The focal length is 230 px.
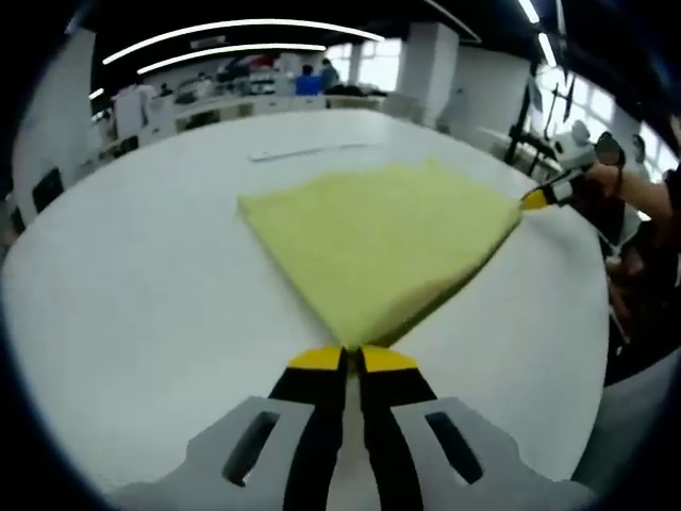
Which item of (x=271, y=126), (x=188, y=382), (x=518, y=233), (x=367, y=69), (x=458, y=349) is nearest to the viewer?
(x=188, y=382)

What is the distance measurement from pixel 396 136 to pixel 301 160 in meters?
0.346

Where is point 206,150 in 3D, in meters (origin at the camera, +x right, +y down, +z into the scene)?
(-0.325, -0.228, 0.406)

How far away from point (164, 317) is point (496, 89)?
506.0 cm

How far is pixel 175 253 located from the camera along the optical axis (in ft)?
0.553

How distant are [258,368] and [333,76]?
201.65 inches

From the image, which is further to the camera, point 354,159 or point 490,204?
point 354,159

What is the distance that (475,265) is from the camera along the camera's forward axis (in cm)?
18.8

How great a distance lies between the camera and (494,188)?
36.5cm

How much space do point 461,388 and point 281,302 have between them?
13.1 centimetres

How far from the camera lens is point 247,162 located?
1.121 ft

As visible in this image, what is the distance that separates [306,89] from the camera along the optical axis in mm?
2014

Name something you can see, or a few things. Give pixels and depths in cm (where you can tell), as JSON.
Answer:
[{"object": "white table", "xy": [138, 287]}, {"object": "yellow garment", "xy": [378, 240], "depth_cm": 20.1}]

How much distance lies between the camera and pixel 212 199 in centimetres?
24.3

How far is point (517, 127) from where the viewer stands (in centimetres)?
64.4

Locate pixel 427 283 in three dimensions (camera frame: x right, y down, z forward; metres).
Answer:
(0.060, 0.026, 0.167)

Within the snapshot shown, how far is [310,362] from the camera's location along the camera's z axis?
3.62 inches

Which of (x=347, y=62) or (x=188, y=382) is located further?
(x=347, y=62)
